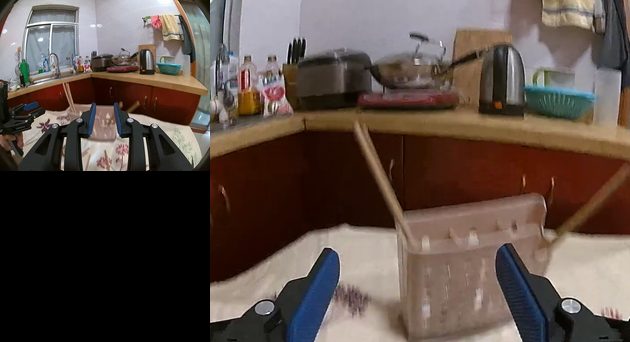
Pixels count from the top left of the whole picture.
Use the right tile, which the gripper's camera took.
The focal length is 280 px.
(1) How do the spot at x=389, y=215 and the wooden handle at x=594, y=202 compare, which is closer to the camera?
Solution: The wooden handle at x=594, y=202
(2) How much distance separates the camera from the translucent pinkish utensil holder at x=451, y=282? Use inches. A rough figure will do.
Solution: 10 inches
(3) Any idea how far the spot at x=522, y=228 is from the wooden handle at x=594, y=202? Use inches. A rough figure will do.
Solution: 4 inches
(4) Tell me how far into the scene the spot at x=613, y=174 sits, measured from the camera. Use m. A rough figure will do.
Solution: 0.57 metres
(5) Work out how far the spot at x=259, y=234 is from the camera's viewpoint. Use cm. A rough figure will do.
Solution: 68 centimetres
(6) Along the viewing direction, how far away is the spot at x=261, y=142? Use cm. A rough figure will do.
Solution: 67 centimetres
